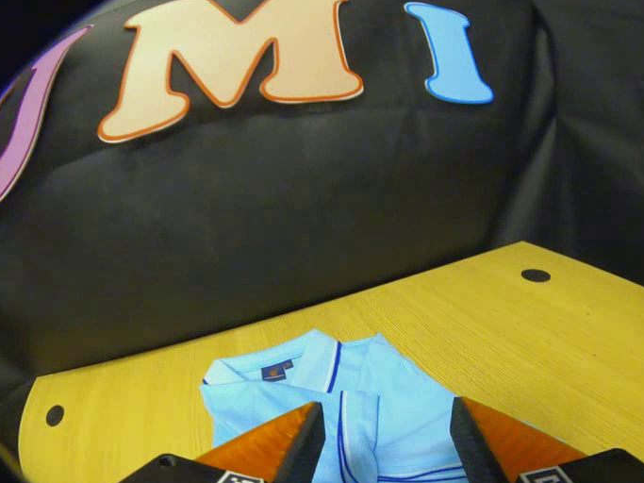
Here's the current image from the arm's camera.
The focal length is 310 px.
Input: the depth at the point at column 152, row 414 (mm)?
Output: 244 mm
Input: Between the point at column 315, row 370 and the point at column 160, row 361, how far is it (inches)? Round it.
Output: 9 in
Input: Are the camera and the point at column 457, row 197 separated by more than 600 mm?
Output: no
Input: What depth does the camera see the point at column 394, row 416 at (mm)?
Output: 210 mm
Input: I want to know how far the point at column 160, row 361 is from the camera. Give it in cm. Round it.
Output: 34 cm
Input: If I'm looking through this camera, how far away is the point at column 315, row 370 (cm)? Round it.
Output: 29 cm
